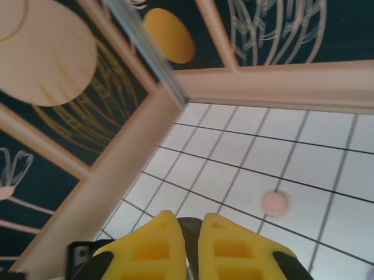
Q: open gripper how much for the pink disc at (274, 203)? Reply in plain English.
A: 5.2 cm, roughly.
